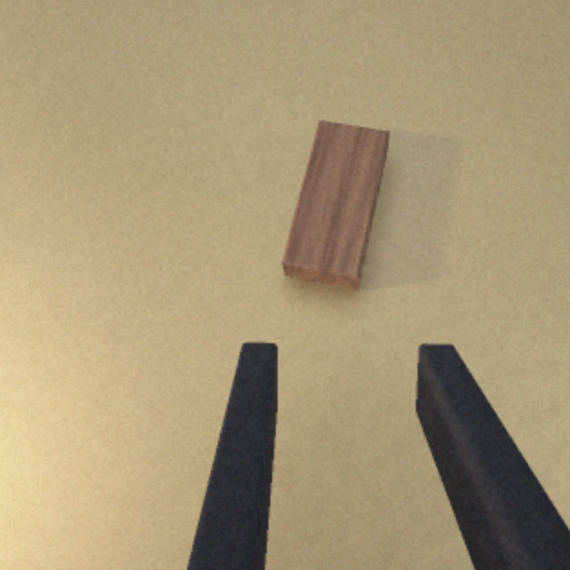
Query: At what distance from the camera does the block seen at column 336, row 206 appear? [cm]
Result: The depth of the block seen at column 336, row 206 is 23.9 centimetres.
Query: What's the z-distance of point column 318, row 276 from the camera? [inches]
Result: The range from the camera to point column 318, row 276 is 9.4 inches.
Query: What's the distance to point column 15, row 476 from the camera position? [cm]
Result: From the lens, point column 15, row 476 is about 23.8 centimetres away.
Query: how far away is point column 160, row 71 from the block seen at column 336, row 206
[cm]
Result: The estimated distance from point column 160, row 71 to the block seen at column 336, row 206 is 11.8 centimetres.
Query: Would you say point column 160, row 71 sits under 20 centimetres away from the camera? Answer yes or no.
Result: No.
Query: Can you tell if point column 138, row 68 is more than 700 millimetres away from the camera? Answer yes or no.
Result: No.
